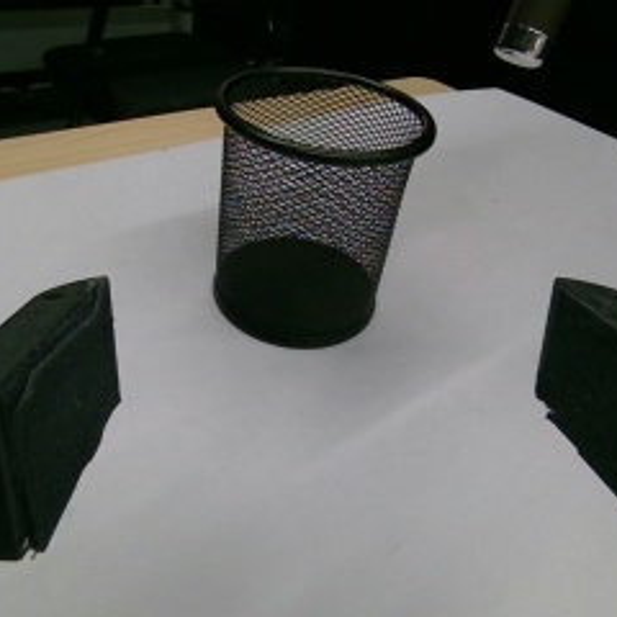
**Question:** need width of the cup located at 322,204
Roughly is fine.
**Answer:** 8 centimetres

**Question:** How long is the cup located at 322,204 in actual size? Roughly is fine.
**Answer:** 13 centimetres

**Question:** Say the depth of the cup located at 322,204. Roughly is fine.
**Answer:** 21 centimetres

